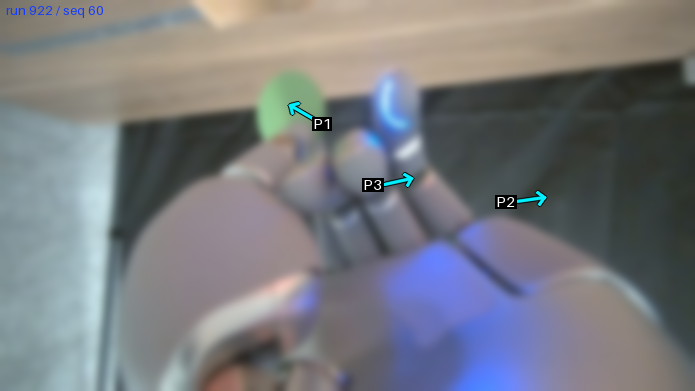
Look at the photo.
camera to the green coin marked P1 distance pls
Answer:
128 mm
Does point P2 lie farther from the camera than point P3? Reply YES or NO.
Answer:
YES
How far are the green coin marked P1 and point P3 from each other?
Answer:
75 mm
